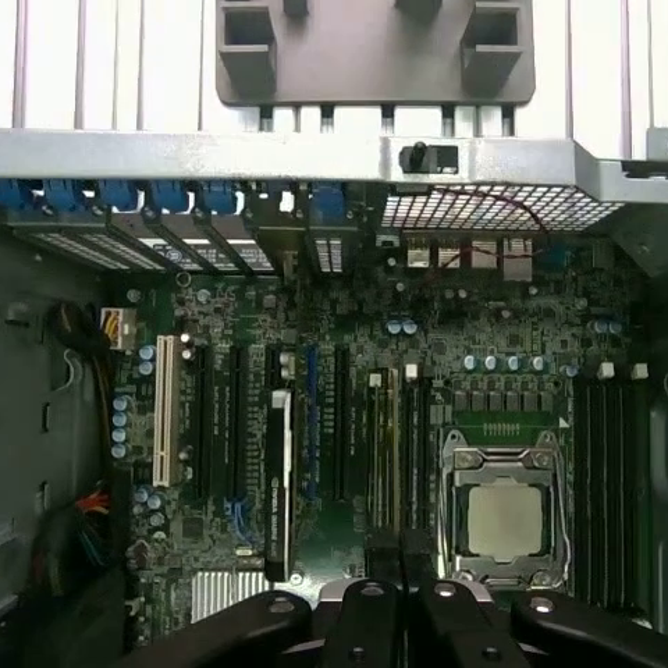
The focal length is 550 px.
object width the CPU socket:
2.9in.
